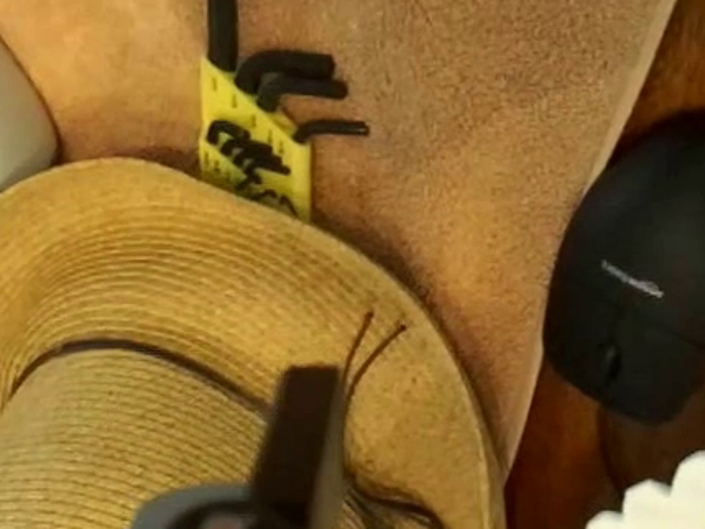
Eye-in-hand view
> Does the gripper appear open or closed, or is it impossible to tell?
Can't tell for sure
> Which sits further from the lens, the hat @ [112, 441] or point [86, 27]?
Point [86, 27].
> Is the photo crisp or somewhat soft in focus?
It is somewhat soft, with fine details such as small lettering blurred.
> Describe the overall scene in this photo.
A woven straw hat with a dark cord lies on a tan, textured surface, next to a yellow holder with black hex keys. A black computer mouse sits to the right on a reddish-brown wooden surface. A dark gripper part reaches in from the bottom, and a white ridged object shows in the lower right corner.
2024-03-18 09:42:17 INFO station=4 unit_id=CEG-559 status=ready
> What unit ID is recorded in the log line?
CEG-559
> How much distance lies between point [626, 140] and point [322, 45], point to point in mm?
Approximately 123 millimeters.
